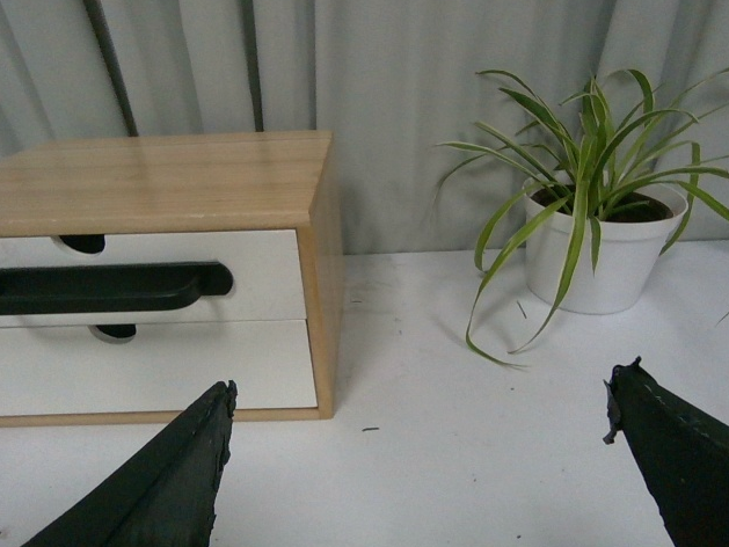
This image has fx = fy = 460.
### Along the viewing direction, how far away is point column 418, row 144 (centimeters)? No need to be exact. Write numbers in words.
sixty-two centimetres

### is point column 565, row 326 further away than 70 centimetres from cam
no

### What's the camera-distance offset of point column 399, row 51 beyond point column 709, row 446 (centimeters)? No need to be exact. Write numbers in words.
forty-nine centimetres

### What's the range from the camera to point column 306, row 126 (centimeters)? No need to be exact. Write numbers in words.
sixty-one centimetres

### How far does the camera sit from point column 442, row 289 (centimeters)? No need to be exact. Write numbers in words.
sixty-four centimetres

### Does the gap between the lens and point column 19, row 141 exceed 100 centimetres?
no

